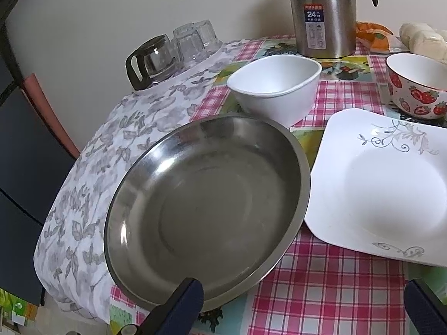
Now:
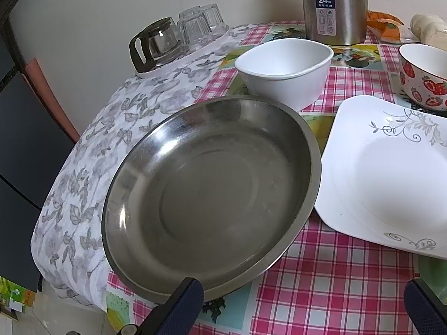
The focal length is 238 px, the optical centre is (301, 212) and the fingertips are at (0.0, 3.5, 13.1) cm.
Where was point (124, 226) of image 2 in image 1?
[126, 241]
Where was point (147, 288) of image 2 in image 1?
[148, 300]
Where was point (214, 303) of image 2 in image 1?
[212, 314]
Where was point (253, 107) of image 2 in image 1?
[245, 125]
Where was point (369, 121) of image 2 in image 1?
[357, 134]
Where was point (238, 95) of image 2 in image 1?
[231, 113]
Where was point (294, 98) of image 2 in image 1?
[284, 115]
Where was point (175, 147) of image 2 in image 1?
[172, 165]
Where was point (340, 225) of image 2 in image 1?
[329, 237]
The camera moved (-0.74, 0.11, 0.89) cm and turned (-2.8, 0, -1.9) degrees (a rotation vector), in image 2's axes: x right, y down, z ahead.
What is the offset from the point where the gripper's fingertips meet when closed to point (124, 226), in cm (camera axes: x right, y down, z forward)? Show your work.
Same point in image 1: (126, 241)
Lens distortion: too large to triangulate
Estimated depth ≈ 20.0 cm
Right of the camera ≈ -18.7 cm
Down from the camera ≈ 1.5 cm
Offset = (right, down, depth) - fingertips = (-18.7, 1.5, 20.0) - (0.0, 3.5, 13.1) = (-18.7, -2.0, 6.9) cm
Between the fingers? no
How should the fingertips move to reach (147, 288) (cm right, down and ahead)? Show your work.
Same point in image 1: (148, 300)
Lens distortion: too large to triangulate
Estimated depth ≈ 15.2 cm
Right of the camera ≈ -12.2 cm
Down from the camera ≈ 6.0 cm
Offset = (right, down, depth) - fingertips = (-12.2, 6.0, 15.2) - (0.0, 3.5, 13.1) = (-12.2, 2.5, 2.1) cm
Between the fingers? no
